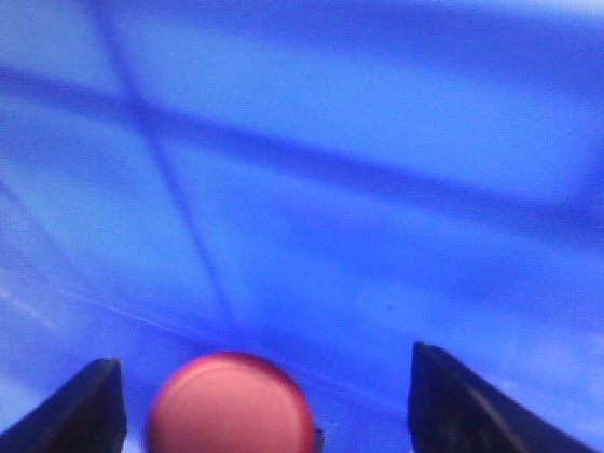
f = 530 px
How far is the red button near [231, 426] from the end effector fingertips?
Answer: Looks like 11 mm.
